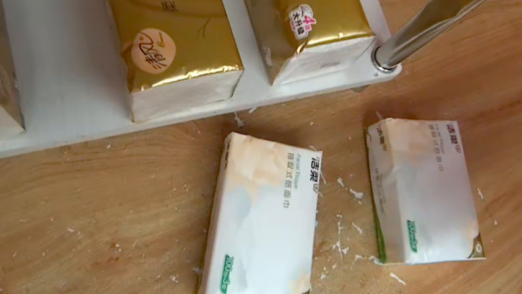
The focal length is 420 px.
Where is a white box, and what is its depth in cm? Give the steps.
Location: (421, 192)
Endpoints: (373, 196), (470, 184)
Span in the image = √((470 − 373)² + (196 − 184)²) = 98 px
Physical span ≈ 9.6 cm
Depth = focal length × physical span / span in the image = 420 × 9.6 / 98 = 41.1 cm
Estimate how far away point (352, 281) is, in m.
0.41
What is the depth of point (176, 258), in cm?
37.6
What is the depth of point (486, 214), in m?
0.48
